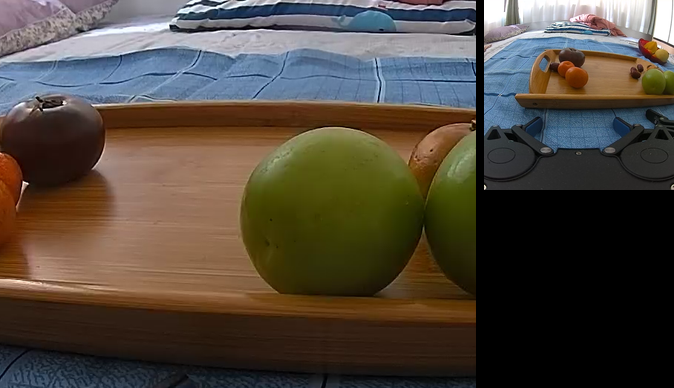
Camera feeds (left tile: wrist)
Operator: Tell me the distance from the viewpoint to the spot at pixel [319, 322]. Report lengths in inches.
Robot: About 6.1 inches.
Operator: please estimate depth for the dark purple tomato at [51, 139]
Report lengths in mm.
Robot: About 305 millimetres.
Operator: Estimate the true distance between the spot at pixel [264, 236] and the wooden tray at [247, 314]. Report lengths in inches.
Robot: About 1.1 inches.
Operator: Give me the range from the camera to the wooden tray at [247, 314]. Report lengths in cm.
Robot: About 16.0 centimetres.
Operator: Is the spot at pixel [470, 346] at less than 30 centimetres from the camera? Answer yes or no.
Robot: Yes.
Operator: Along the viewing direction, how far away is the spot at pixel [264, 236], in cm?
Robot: About 17.6 centimetres.
